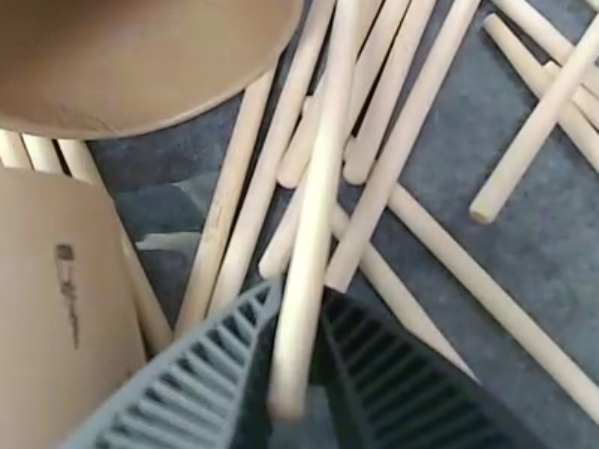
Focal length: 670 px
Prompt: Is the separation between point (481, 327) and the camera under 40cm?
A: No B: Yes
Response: B: Yes

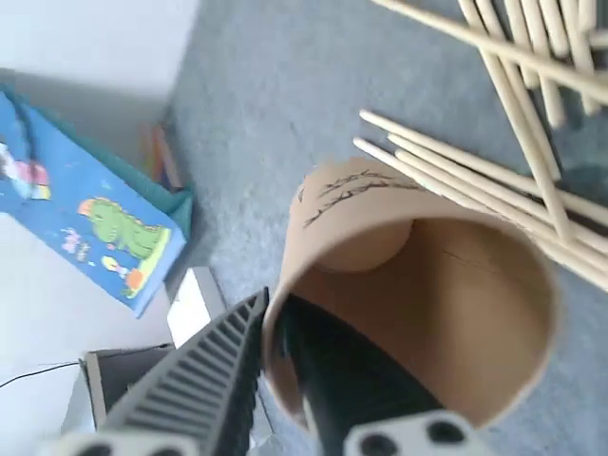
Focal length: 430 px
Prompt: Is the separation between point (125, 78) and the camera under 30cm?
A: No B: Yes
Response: A: No

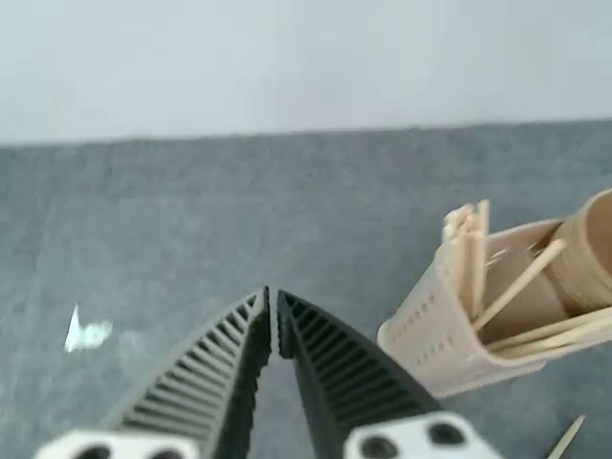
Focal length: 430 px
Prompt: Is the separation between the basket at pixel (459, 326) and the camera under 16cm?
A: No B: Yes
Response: A: No

